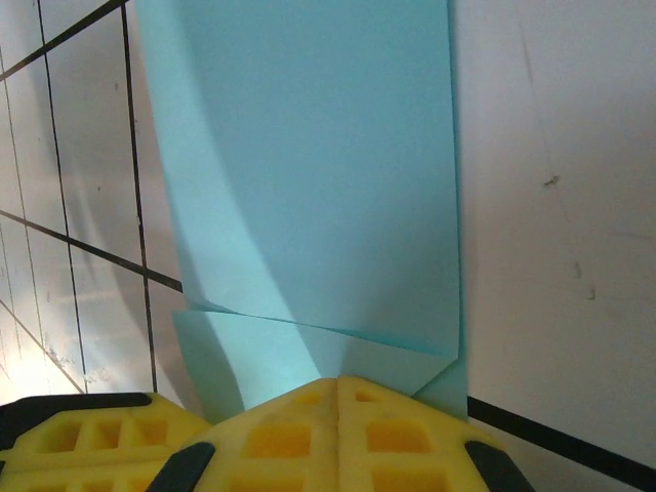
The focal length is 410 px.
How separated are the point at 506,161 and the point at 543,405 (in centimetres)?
4.0

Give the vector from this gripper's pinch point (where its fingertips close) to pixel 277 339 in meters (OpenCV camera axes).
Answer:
(-0.016, -0.010, 0.016)

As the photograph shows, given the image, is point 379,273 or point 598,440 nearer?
point 598,440

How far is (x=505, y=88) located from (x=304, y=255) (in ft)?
0.181

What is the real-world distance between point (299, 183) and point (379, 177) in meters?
0.023

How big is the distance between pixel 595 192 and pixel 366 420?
2.00 inches

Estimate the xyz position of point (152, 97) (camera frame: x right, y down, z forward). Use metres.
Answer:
(-0.060, -0.052, 0.137)

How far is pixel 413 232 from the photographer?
77 mm

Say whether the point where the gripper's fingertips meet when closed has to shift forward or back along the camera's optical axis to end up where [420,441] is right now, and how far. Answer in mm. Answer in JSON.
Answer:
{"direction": "back", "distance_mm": 24}

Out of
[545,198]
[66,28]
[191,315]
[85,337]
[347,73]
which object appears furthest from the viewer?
[85,337]

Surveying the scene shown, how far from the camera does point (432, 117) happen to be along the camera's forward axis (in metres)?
0.071

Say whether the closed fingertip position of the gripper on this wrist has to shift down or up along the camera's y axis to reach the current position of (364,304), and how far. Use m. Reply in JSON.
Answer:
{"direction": "up", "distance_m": 0.023}

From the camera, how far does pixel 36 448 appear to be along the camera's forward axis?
0.109 metres

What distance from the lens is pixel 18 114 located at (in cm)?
26.1

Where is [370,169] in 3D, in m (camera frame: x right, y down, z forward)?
(0.009, -0.016, 0.081)

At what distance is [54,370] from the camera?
0.984ft

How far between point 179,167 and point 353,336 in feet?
0.267

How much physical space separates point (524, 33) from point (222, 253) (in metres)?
0.092

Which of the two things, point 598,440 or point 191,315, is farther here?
point 191,315

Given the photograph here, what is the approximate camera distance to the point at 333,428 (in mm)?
68

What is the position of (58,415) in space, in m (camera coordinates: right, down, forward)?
(-0.080, 0.049, 0.120)

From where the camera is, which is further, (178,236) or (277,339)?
(178,236)

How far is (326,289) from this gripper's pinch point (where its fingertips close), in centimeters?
2.5

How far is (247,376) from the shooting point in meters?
0.121

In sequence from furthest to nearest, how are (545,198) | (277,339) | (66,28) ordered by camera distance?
(66,28) > (277,339) > (545,198)

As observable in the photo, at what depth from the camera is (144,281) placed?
0.164 metres

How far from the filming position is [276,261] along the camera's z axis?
0.105m
